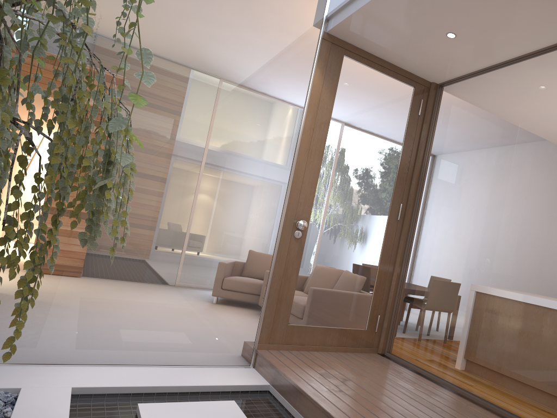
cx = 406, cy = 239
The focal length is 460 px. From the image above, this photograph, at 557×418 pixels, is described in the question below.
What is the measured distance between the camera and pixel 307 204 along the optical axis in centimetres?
355

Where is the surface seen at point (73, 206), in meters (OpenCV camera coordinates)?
(-0.94, -0.09, 1.28)

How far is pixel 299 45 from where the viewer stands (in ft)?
11.2

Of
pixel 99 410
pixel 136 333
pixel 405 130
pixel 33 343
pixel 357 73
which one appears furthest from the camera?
pixel 405 130

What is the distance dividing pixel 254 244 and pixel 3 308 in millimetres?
1427

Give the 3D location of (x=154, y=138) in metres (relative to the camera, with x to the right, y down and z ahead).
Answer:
(-1.63, -0.65, 2.93)

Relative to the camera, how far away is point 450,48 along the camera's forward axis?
343 centimetres

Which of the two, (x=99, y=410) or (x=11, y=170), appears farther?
(x=99, y=410)

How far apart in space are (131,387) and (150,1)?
2552mm

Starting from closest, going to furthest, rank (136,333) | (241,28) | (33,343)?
(33,343) < (136,333) < (241,28)

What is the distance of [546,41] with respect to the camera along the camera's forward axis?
10.1 feet

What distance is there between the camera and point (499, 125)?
3409mm

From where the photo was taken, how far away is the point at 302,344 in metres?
3.62

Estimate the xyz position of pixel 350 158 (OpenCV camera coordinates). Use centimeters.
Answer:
(-48, -67, 374)

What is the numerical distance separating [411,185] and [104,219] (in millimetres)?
3107

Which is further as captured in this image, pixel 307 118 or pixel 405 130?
pixel 405 130

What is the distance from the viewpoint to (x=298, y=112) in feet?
11.4

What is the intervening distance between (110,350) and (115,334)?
0.33ft

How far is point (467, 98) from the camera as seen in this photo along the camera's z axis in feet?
12.4

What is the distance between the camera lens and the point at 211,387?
9.44ft

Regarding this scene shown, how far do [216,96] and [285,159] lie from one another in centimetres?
63

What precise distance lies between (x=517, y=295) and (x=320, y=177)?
177 cm
